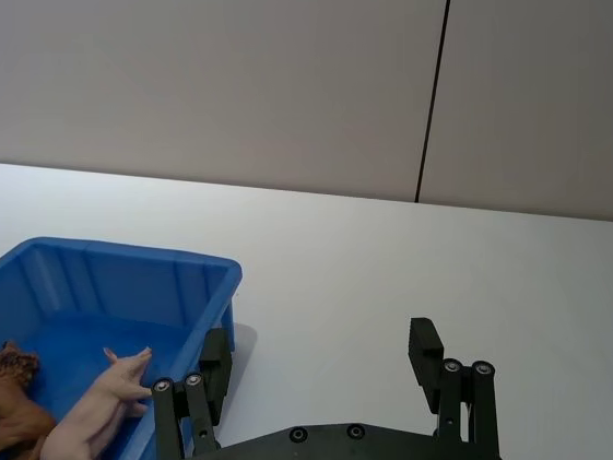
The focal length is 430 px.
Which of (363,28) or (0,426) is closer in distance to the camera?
(0,426)

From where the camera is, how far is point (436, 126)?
19.61 inches

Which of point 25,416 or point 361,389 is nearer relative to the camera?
point 25,416

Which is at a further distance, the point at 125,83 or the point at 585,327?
the point at 125,83

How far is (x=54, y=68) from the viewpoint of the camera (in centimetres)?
54.4

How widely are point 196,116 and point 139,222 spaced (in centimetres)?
15.5

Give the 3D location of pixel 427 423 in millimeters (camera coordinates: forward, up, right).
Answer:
(293, -132, 83)

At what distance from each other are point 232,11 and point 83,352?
1.247 feet

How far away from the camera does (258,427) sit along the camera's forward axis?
29.0 centimetres

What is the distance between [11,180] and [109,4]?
0.878 feet

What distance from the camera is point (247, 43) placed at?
19.35 inches

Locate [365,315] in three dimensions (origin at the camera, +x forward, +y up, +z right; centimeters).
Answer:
(38.2, -7.5, 5.2)

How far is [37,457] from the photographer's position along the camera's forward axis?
0.250 metres

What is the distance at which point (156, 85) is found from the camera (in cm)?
53.7

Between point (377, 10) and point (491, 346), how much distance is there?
35.1cm

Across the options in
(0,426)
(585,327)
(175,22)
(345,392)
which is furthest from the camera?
(175,22)

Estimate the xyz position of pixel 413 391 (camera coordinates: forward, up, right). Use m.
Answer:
(0.316, -0.119, 0.079)

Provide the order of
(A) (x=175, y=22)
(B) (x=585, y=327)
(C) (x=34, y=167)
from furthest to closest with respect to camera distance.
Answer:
(C) (x=34, y=167)
(A) (x=175, y=22)
(B) (x=585, y=327)

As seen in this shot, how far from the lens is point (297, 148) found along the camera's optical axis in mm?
546

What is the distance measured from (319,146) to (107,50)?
285mm

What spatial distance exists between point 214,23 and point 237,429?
0.424 metres

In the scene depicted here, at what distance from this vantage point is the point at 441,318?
0.379m

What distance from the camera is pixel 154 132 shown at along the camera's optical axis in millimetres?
571
